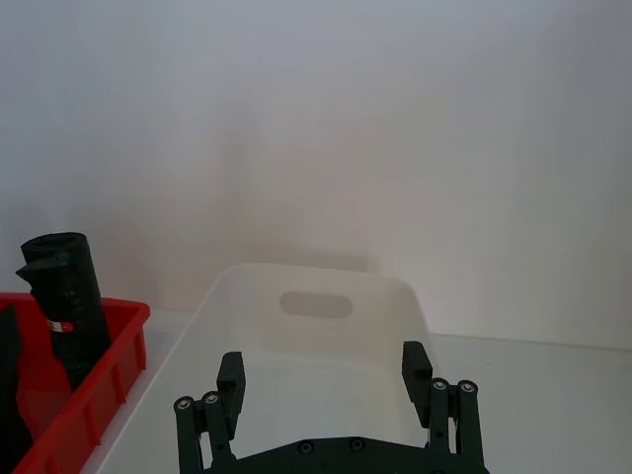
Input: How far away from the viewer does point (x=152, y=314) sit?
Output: 52.0 centimeters.
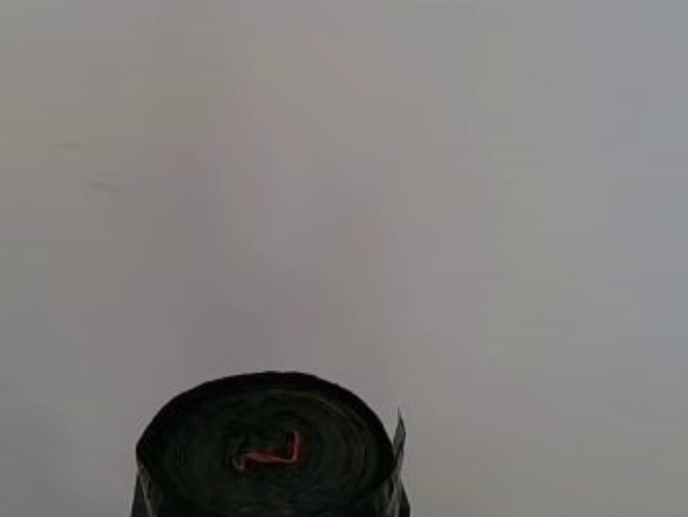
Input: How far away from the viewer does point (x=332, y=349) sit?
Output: 46.9 centimeters.
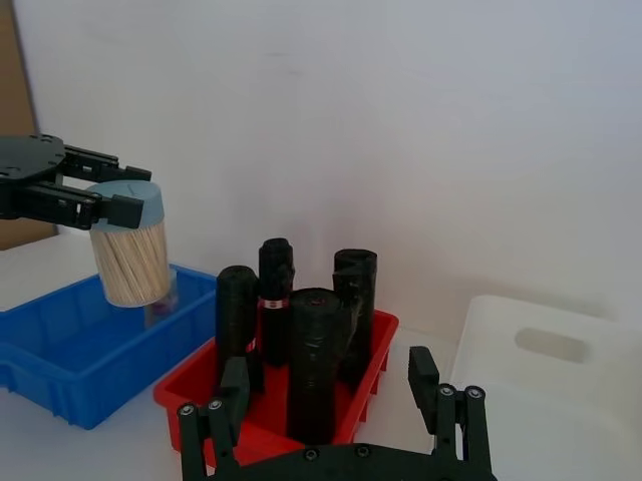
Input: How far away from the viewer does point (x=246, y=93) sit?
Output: 59.1 centimeters.
